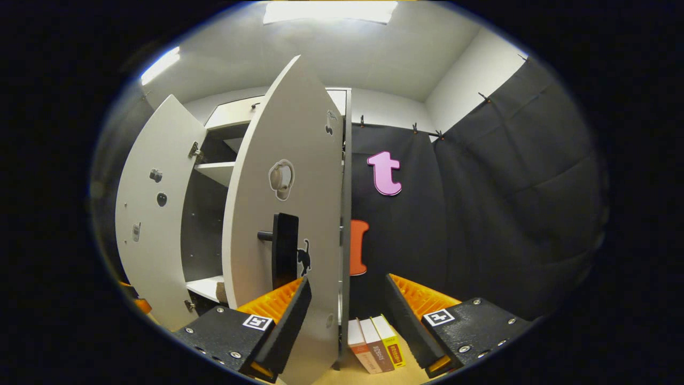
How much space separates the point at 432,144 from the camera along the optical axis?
1107 millimetres

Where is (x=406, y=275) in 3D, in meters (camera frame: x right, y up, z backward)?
(0.336, -0.474, -0.776)

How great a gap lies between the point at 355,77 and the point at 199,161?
6.739 feet

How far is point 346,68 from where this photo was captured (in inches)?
58.40

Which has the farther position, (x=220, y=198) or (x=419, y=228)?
(x=419, y=228)

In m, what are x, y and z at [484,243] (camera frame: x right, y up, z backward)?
(0.720, -0.267, -0.620)

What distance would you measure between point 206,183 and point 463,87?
7.215ft

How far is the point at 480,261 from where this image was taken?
1.985 ft

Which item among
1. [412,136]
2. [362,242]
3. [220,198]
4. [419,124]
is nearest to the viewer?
[220,198]

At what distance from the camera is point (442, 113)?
1.477 m

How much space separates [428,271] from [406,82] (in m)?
2.297

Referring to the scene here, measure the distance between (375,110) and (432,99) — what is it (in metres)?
0.837

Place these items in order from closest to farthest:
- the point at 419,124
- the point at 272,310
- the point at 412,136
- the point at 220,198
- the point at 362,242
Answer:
the point at 272,310 < the point at 220,198 < the point at 362,242 < the point at 412,136 < the point at 419,124

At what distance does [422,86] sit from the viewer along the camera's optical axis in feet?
5.308

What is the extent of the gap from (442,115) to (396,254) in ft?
5.655

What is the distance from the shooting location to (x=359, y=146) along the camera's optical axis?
1.038 m

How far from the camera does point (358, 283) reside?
2.520ft

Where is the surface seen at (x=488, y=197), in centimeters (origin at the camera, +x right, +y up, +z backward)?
(74.9, -0.1, -64.6)

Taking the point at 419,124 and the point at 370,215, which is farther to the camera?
the point at 419,124

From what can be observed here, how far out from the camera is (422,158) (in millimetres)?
1014

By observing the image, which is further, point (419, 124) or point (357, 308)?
point (419, 124)

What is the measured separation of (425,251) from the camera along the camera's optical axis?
0.819 metres

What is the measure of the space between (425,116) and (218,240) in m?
2.305
